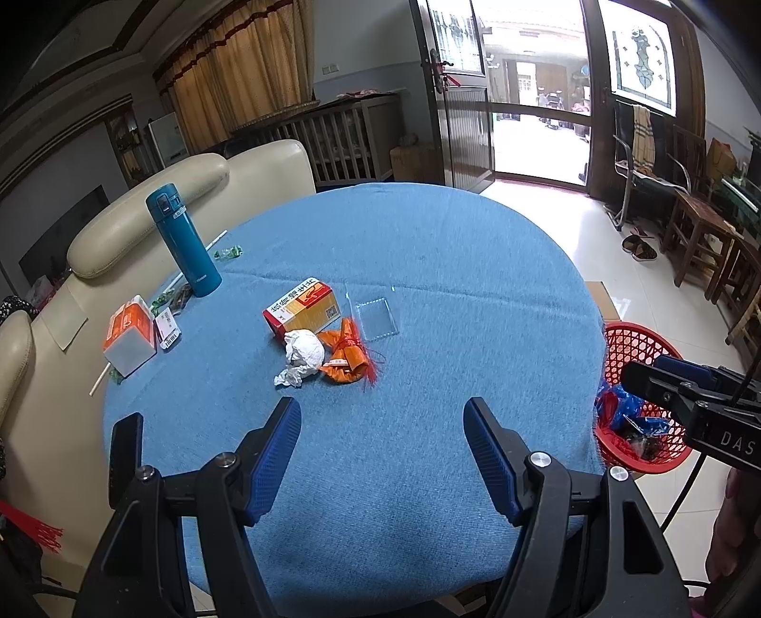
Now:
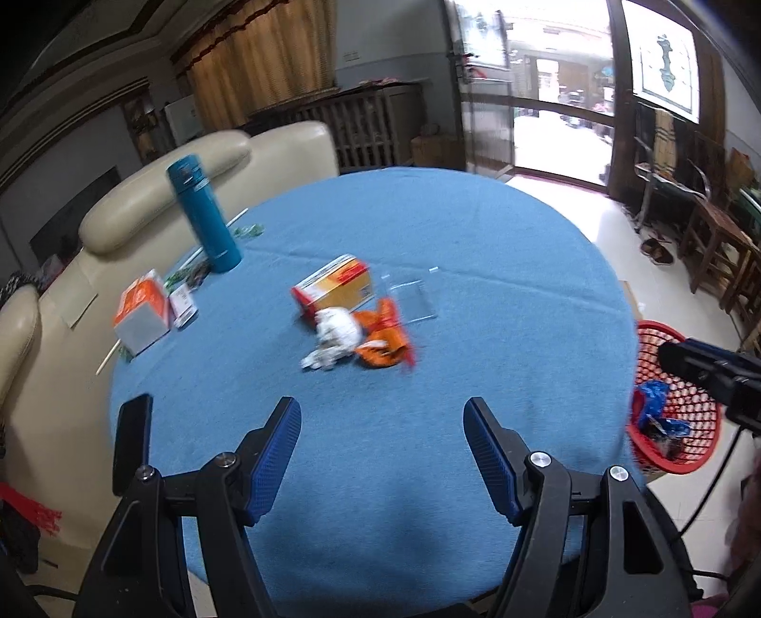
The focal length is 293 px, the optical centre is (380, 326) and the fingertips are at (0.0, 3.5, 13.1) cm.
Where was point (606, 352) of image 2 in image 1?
[568, 358]
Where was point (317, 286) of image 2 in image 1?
[285, 309]
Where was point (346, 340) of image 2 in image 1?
[310, 360]
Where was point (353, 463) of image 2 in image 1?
[321, 472]
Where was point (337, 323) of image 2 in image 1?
[302, 344]
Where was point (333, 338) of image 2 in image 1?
[300, 358]
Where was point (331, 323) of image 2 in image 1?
[297, 344]
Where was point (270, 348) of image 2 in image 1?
[248, 368]
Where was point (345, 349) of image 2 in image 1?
[311, 368]
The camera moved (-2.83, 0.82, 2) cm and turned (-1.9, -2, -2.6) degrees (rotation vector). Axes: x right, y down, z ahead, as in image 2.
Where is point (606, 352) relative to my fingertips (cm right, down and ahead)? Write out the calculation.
In image 1: (568, 358)
Lens distortion: too large to triangulate
Estimated depth ≈ 23.9 cm
Right of the camera ≈ 23.8 cm
Down from the camera ≈ 2.7 cm
From the fingertips = (right, down, depth) − fingertips = (23.8, 2.7, 23.9) − (0.0, 3.5, 13.1) = (23.8, -0.8, 10.8) cm
Between the fingers? no
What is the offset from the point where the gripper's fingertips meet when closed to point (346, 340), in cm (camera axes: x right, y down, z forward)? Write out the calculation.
In image 1: (310, 360)
Lens distortion: small
Corrected for the turn = (310, 360) rotated by (1.9, 2, 2.6) degrees = (320, 347)
Parallax in x = 320 − 346 = -26 px
Pixels from centre = 320 − 380 = -60 px
Depth = (focal length × move right − pixels from centre × move ahead) ÷ parallax = (293 × (-2.83) − (-60) × 2) ÷ (-26) = (-829.19 − (-120)) ÷ (-26) = -709.19 ÷ (-26) = 27.3 cm
Right of the camera = (x − centre x) × depth ÷ focal length = (346 − 380) × 27.3 ÷ 293 = -3.2 cm
Down from the camera = (y − centre y) × depth ÷ focal length = (340 − 326) × 27.3 ÷ 293 = 1.3 cm
From the fingertips = (right, down, depth) − fingertips = (-3.2, 1.3, 27.3) − (0.0, 3.5, 13.1) = (-3.2, -2.2, 14.2) cm
Between the fingers? no
